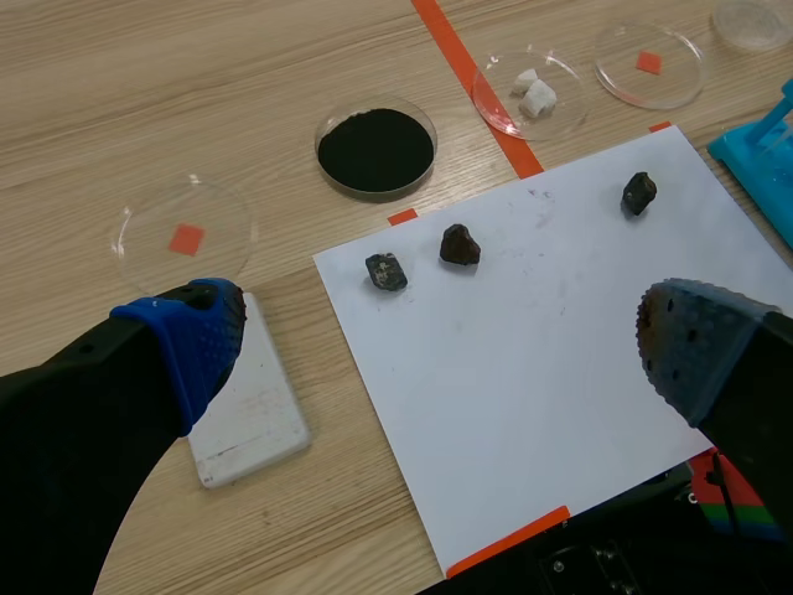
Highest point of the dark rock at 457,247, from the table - 2 cm
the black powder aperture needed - 8 cm
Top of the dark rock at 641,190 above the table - 2 cm
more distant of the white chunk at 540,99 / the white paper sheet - The white chunk
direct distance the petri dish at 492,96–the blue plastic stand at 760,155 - 20 cm
